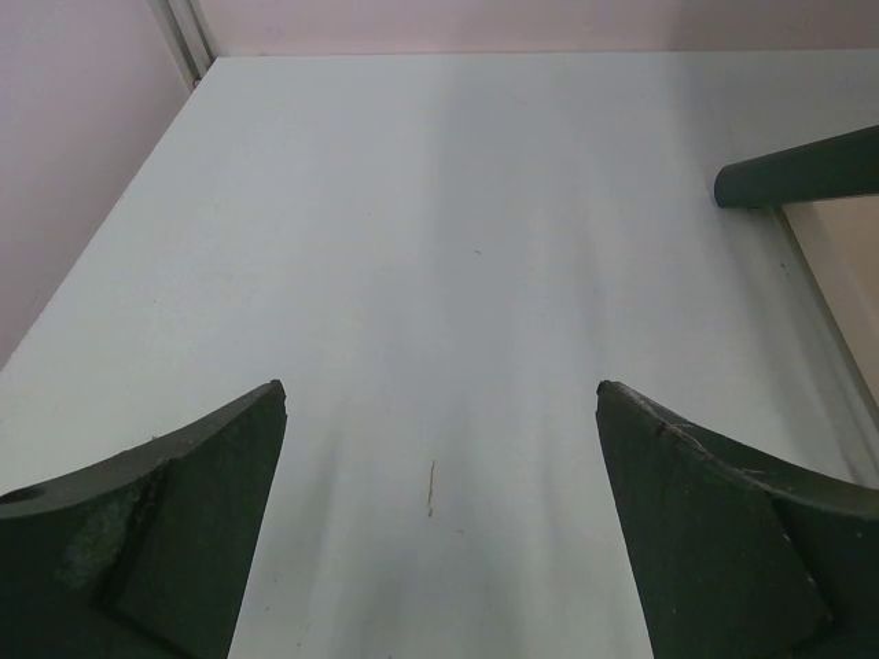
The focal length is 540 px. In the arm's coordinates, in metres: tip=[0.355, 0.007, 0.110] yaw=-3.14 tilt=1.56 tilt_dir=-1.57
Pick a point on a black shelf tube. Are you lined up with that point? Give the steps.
Black shelf tube: pixel (797, 165)
Spot straight below the gripper: (454, 517)
Offset right in the image ≈ 0.183 m
Offset up in the image ≈ 0.163 m
Image right, in the arm's axes = (cos(yaw), sin(yaw)) = (cos(-3.14), sin(-3.14)) = (-1.000, -0.002)
Image up, in the arm's axes = (-sin(yaw), cos(yaw)) = (0.002, -1.000)
Move = offset right · image right + offset up · image up = 0.183 · (-1.000, -0.002) + 0.163 · (0.002, -1.000) = (-0.183, -0.163) m
New position = tip + move = (0.355, 0.007) + (-0.183, -0.163) = (0.172, -0.156) m
Length of the move = √((-0.183)² + (-0.163)²) = 0.245 m
Lined up (within 0.02 m)? 0.245 ≥ 0.02, so no
